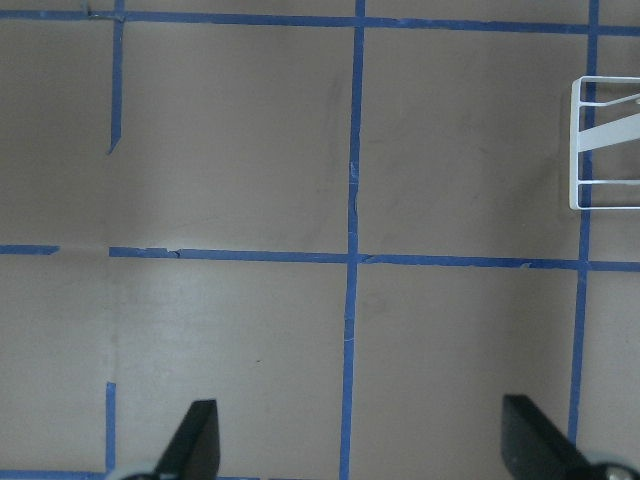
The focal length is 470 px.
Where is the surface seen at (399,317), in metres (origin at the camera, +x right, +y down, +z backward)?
(0.080, 0.080, -0.479)

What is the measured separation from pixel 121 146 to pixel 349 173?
0.765ft

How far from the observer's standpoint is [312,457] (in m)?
0.486

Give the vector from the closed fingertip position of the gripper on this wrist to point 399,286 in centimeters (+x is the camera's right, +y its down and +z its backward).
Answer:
(6.8, -1.0, -31.8)

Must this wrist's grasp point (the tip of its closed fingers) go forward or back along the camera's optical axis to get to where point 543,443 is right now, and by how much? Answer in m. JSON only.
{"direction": "back", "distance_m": 0.044}

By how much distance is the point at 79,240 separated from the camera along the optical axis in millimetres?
476

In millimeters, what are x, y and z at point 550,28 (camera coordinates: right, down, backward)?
(230, -213, -466)

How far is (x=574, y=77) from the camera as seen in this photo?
1.536 ft

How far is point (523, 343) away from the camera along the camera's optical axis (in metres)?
0.480

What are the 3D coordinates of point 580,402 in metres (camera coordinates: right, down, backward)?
(0.269, 0.169, -0.483)

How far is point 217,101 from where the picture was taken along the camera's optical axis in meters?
0.470

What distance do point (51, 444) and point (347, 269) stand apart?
36.1 cm

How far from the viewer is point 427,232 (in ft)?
1.559

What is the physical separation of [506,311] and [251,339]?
10.40 inches

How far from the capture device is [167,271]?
47.8 cm

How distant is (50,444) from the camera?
486 millimetres

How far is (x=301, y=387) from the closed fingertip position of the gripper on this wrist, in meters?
0.338

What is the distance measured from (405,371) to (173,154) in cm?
32.6

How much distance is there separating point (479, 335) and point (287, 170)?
0.853 ft

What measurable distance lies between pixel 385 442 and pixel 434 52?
403mm

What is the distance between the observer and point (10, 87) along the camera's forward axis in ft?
1.540

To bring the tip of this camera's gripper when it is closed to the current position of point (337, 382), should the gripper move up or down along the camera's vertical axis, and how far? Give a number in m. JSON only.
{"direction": "down", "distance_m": 0.090}
